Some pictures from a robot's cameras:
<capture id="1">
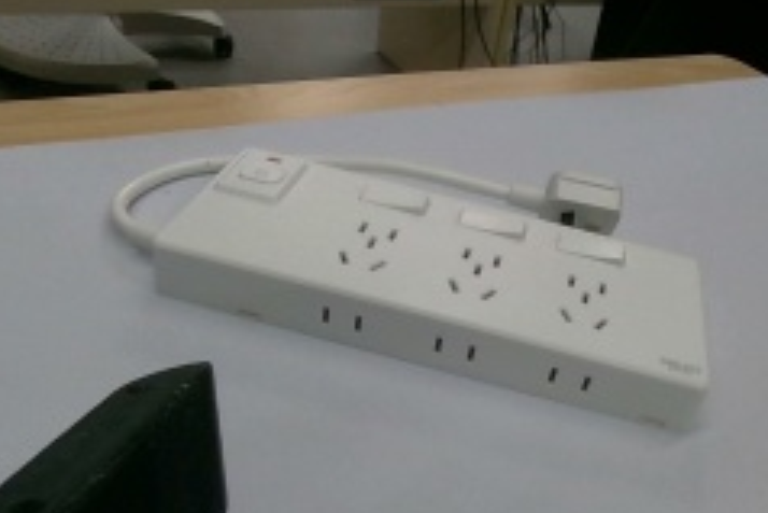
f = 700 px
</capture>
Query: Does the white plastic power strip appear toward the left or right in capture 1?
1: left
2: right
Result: 2
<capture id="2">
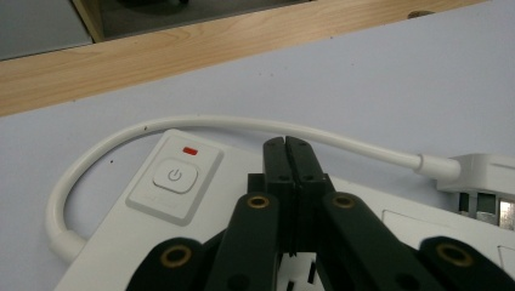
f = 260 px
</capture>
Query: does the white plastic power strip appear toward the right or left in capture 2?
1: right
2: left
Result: 2
